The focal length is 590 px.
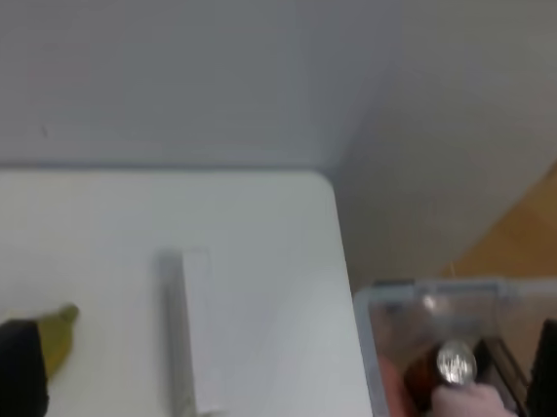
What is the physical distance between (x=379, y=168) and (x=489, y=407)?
31.0cm

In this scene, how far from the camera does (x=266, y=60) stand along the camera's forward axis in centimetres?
56.9

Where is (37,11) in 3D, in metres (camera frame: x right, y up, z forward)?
(-0.193, 0.158, 0.482)

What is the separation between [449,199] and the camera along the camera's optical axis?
2.845 ft

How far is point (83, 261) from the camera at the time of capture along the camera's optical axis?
61.2cm

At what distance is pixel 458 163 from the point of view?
0.786m

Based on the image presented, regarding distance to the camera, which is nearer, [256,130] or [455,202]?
[256,130]

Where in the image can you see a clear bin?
(433, 292)

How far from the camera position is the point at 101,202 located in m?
0.647

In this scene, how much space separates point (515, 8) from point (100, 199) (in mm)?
458

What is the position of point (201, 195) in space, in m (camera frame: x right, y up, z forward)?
(-0.088, 0.015, 0.678)

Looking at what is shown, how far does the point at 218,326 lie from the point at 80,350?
0.133 metres

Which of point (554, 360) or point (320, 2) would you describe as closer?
point (554, 360)

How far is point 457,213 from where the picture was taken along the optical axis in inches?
35.85

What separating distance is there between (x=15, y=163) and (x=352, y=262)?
0.562 m

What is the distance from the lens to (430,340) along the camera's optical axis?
78.7cm

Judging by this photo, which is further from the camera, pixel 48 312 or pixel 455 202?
pixel 455 202

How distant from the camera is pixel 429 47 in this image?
587mm
